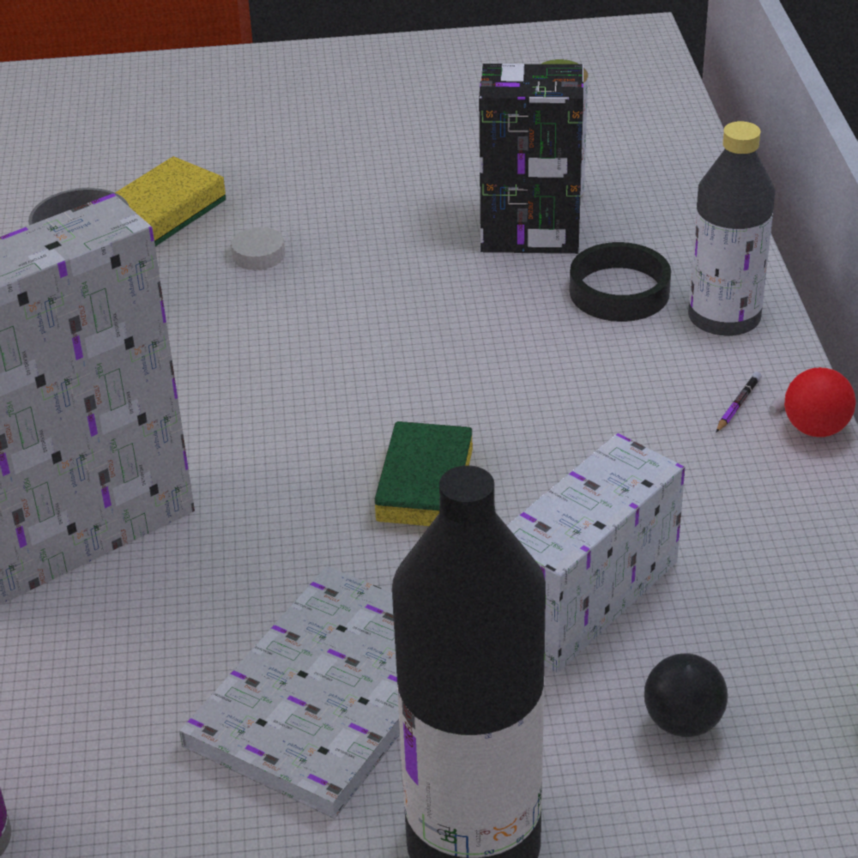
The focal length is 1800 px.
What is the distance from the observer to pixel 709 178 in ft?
4.97

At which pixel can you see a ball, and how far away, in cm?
[819,401], 144.1 cm

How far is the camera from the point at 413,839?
1.14m

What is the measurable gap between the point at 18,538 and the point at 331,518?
243 mm

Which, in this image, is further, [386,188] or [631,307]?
[386,188]

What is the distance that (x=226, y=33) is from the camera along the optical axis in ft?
7.40

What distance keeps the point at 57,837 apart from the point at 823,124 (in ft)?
3.11

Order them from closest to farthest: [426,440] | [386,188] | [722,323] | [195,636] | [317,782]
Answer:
[317,782]
[195,636]
[426,440]
[722,323]
[386,188]

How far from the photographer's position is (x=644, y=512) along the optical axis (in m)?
1.29

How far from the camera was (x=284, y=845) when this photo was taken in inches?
46.42

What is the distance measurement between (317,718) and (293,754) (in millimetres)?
35

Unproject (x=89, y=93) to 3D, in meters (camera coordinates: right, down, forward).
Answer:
(-0.367, -0.362, 1.950)

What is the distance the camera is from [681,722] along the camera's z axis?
3.962 ft

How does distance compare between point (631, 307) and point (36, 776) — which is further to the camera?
point (631, 307)

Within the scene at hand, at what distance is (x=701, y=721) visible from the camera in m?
1.21

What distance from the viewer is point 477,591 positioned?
0.99m

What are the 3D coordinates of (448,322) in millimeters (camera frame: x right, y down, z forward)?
(17, -96, 1614)

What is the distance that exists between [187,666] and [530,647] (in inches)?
14.48

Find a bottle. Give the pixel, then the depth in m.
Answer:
(732, 237), 1.521 m
